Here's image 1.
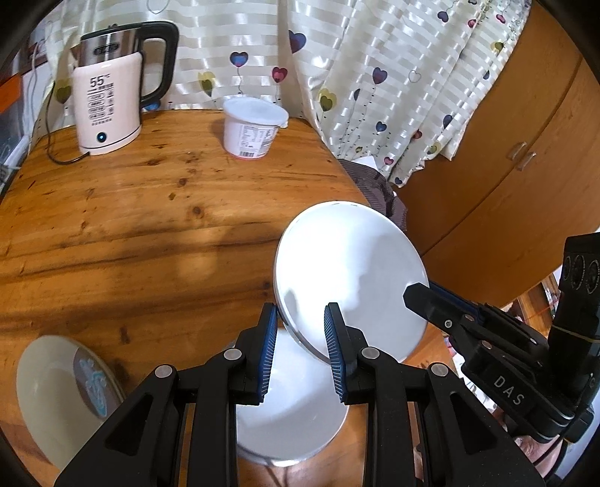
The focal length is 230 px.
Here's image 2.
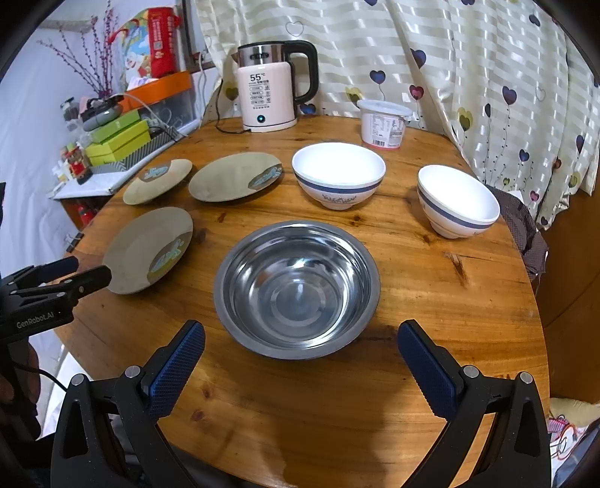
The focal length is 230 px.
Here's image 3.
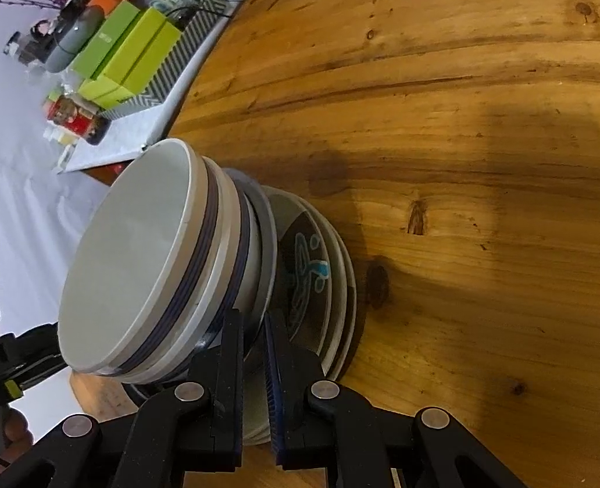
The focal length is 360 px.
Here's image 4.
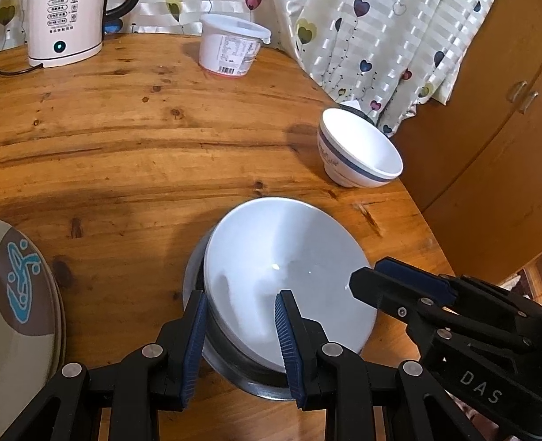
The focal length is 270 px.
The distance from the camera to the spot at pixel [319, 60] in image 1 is forty centimetres.
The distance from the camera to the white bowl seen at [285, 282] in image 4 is eighteen centimetres.
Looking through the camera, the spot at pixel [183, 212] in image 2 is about twenty-eight centimetres away.
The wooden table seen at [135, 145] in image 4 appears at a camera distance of twenty-four centimetres.
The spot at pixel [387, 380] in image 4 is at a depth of seven centimetres.
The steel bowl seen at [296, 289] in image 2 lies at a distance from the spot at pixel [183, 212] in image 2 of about nineteen centimetres.
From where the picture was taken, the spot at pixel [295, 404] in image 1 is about eighteen centimetres away.
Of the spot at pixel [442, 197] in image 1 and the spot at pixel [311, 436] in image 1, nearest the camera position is the spot at pixel [311, 436] in image 1.
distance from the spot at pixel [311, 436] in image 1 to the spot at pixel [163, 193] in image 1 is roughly thirty-four centimetres
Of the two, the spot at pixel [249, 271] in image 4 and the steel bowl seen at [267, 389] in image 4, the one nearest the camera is the steel bowl seen at [267, 389] in image 4.
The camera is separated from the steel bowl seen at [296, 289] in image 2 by twenty-one centimetres.
